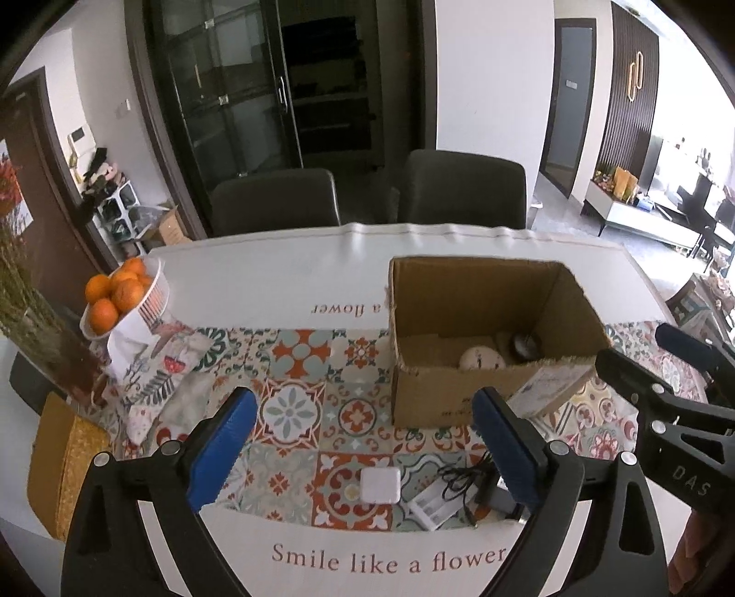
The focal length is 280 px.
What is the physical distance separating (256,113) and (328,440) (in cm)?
158.0

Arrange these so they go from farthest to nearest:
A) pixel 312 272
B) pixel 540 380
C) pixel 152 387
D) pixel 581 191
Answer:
pixel 581 191 > pixel 312 272 > pixel 152 387 > pixel 540 380

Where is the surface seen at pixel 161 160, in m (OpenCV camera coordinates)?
(-1.224, -0.911, 1.187)

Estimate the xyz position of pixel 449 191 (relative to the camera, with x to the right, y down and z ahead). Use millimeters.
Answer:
(239, -341, 722)

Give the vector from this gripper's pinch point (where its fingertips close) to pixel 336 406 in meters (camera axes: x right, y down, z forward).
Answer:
(-0.038, 0.092, 0.235)

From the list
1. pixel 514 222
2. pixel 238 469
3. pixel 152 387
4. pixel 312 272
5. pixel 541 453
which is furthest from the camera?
pixel 514 222

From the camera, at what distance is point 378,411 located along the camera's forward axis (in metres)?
0.357

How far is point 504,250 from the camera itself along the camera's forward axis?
558 millimetres

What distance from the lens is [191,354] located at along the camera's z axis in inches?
15.57

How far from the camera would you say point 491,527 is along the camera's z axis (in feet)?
0.780

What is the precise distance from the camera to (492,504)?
0.761 feet

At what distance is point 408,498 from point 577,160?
3.192m

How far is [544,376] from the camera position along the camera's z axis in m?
0.225

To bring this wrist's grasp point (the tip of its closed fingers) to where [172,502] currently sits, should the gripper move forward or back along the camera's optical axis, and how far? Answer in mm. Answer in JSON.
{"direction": "back", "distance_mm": 85}

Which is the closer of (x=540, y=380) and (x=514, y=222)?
(x=540, y=380)

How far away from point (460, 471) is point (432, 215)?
2.222ft

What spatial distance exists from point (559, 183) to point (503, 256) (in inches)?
122.89

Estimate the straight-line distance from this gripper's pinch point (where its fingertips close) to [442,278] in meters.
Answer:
0.234

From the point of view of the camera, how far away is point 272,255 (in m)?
0.596

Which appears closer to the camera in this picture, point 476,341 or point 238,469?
point 238,469

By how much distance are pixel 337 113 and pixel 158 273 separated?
9.815ft

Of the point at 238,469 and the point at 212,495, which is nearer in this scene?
the point at 212,495

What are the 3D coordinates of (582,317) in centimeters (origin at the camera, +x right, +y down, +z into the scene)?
(26.0, 0.6, 26.4)

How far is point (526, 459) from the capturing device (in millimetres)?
66

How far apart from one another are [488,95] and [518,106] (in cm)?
17.2

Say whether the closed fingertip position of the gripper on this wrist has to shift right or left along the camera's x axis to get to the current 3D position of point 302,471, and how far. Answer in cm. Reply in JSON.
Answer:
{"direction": "left", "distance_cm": 7.8}

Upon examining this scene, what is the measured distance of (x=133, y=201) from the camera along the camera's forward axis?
51.36 inches
